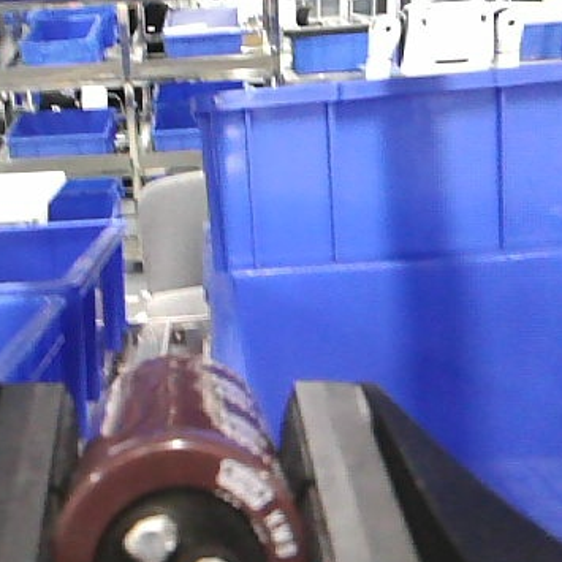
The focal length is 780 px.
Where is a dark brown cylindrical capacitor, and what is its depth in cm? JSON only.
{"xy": [178, 507], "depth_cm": 9.3}
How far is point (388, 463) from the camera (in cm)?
9.7
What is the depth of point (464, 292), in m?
0.593
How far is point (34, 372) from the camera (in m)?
0.533
